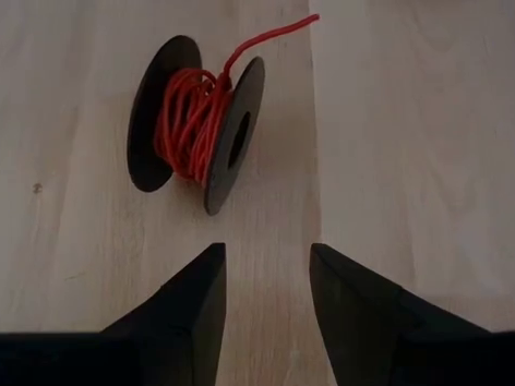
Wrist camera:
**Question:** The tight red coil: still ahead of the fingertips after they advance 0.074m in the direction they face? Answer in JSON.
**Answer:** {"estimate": false}

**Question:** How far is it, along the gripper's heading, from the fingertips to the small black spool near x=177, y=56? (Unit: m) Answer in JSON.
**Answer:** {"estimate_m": 0.053}

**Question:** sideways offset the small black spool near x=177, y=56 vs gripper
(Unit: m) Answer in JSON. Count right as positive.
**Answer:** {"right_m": -0.034}

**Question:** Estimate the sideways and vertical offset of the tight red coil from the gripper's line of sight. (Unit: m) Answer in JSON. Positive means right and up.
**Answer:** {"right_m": -0.026, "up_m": 0.044}

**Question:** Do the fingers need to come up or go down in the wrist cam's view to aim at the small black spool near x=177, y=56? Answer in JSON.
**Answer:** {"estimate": "up"}

